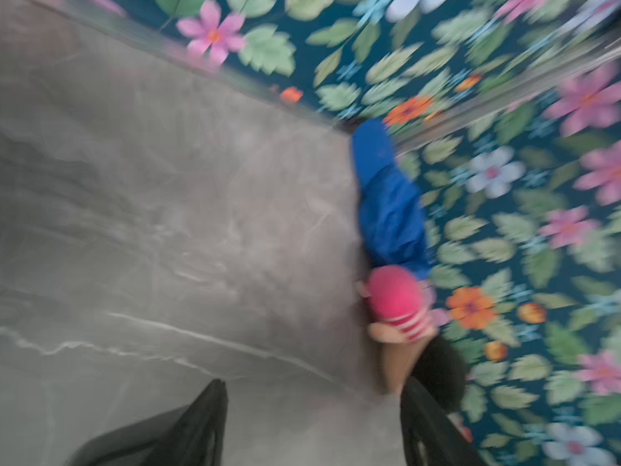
(1) i need the depth for the spot at pixel 85,317
[A] 15.0 cm
[B] 6.9 cm
Solution: A
(2) checking depth order, the spot at pixel 421,140 or the spot at pixel 250,372 nearer the camera?
[A] the spot at pixel 250,372
[B] the spot at pixel 421,140
Solution: A
(3) The spot at pixel 267,353 is how far from the camera?
[A] 14.8 cm
[B] 23.5 cm
Solution: B
(4) Distance, the spot at pixel 489,87 to the spot at pixel 267,353?
[A] 9.3 cm
[B] 56.5 cm
[C] 30.9 cm
[D] 16.9 cm
Solution: B
